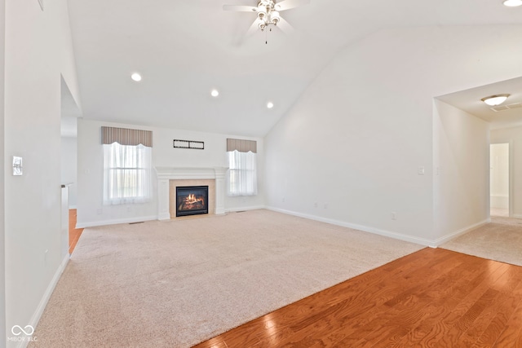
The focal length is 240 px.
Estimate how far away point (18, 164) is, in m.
1.58
